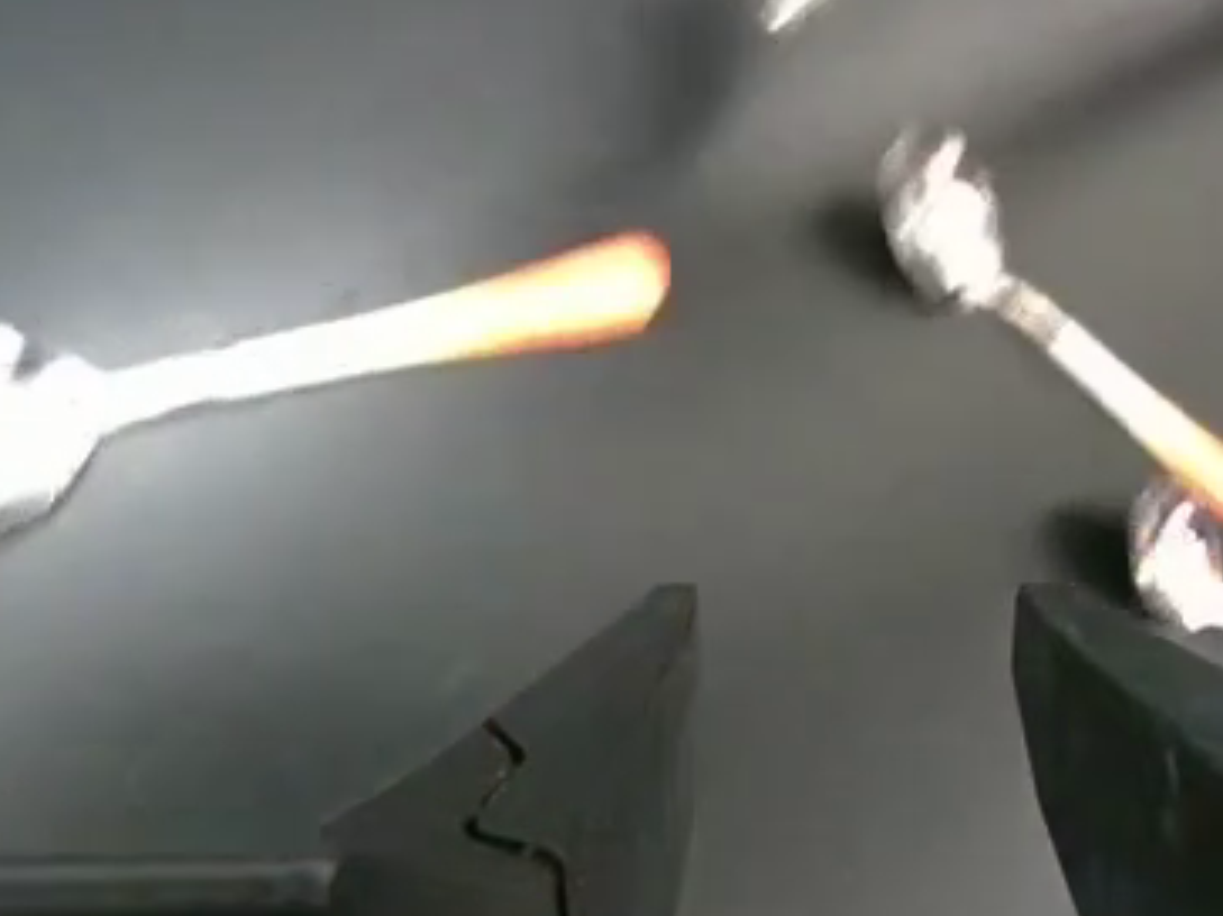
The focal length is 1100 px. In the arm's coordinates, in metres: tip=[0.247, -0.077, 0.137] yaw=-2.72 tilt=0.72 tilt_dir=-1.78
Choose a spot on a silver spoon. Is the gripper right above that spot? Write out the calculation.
Silver spoon: at (1174, 550)
Where the gripper would land: (500, 661)
Offset right in the picture: about 0.182 m
Offset up in the picture: about 0.031 m
Picture right, in the arm's axes = (cos(yaw), sin(yaw)) = (cos(-2.72), sin(-2.72)) = (-0.912, -0.409)
Picture up, in the arm's axes = (-sin(yaw), cos(yaw)) = (0.409, -0.912)
Move = offset right * picture right + offset up * picture up = 0.182 * (-0.912, -0.409) + 0.031 * (0.409, -0.912) = (-0.153, -0.103) m
Target = tip + move = (0.247, -0.077) + (-0.153, -0.103) = (0.094, -0.180) m
Length of the move = sqrt((-0.153)^2 + (-0.103)^2) = 0.184 m
Lined up (within 0.02 m)? 0.184 >= 0.02, so no
